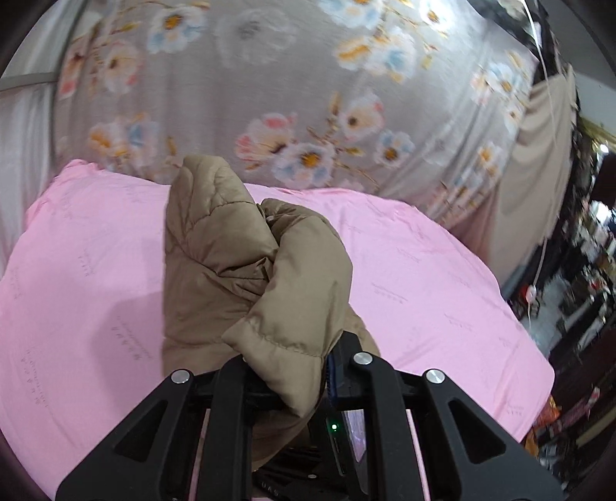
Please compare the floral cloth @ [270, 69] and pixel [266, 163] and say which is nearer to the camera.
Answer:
floral cloth @ [270, 69]
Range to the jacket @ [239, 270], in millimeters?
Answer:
119
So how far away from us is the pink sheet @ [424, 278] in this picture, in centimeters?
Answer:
63.3
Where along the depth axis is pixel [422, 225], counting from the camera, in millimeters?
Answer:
907
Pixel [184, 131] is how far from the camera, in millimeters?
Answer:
574
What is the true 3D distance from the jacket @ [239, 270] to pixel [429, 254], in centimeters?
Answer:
79.7
